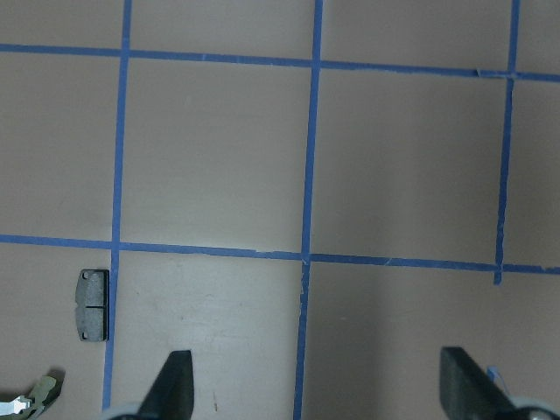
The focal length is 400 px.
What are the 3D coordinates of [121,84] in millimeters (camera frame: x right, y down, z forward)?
(-204, -157, 508)

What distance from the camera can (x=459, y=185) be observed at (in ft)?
1.679

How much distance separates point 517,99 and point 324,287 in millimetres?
342

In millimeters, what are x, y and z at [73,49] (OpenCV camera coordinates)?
(-264, -201, 508)

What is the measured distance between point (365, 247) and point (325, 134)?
0.151 m

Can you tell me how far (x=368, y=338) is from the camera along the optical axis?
511 mm

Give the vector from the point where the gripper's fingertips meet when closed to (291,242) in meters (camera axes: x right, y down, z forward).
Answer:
(-0.002, -0.016, 0.350)

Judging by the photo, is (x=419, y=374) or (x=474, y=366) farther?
(x=419, y=374)

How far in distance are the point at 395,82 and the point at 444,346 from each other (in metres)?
0.339

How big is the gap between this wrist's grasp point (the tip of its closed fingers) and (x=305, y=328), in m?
0.363

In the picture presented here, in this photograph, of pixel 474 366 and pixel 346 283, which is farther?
pixel 346 283

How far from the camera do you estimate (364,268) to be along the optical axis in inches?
20.12

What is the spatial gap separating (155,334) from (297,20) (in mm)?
435

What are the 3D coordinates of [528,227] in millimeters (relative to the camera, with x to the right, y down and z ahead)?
(310, 23, 513)

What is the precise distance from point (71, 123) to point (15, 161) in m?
0.085

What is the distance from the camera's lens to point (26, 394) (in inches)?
20.00

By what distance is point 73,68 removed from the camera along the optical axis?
50.8 cm

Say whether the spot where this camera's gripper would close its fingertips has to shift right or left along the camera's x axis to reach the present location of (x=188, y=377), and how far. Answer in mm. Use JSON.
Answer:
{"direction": "left", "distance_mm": 45}

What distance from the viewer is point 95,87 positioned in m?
0.508

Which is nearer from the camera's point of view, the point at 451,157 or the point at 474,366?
the point at 474,366

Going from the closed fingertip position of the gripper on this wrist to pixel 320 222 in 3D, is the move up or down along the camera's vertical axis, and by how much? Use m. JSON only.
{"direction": "up", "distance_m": 0.041}

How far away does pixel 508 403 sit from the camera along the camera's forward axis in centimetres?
11.2

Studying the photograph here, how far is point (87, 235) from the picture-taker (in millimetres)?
508

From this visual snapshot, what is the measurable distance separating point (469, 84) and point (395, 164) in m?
0.138

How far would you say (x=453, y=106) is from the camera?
1.678 ft
